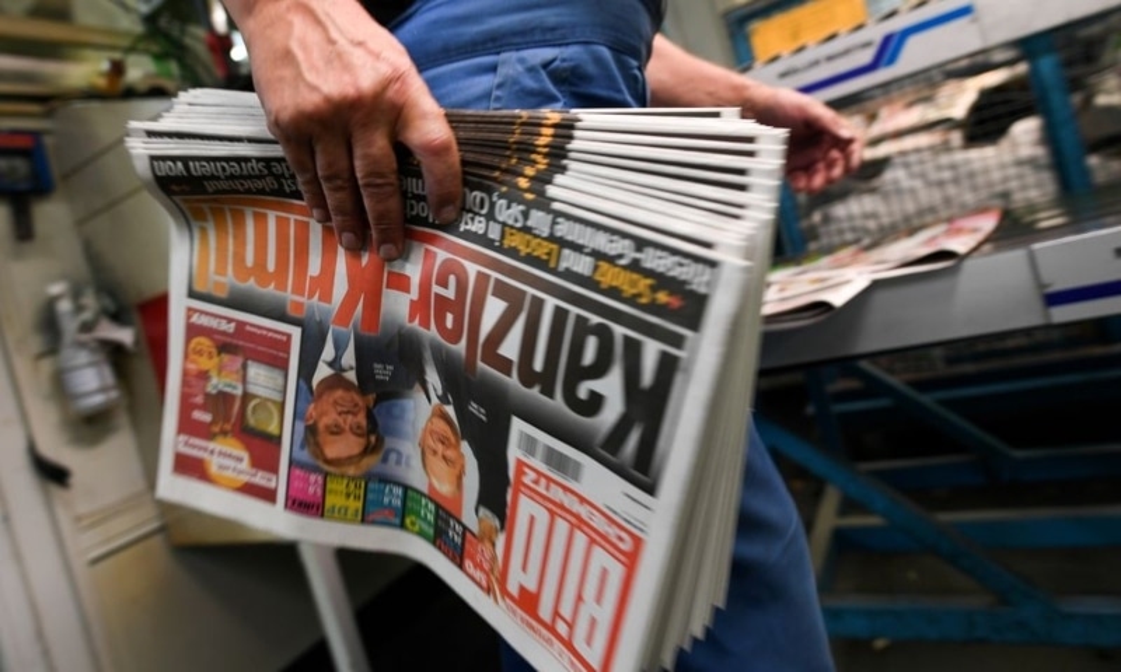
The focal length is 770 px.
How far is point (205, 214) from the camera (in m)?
0.828
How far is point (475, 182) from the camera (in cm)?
67.2
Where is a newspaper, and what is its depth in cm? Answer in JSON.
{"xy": [869, 266], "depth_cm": 114.6}
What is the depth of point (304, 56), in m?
0.655
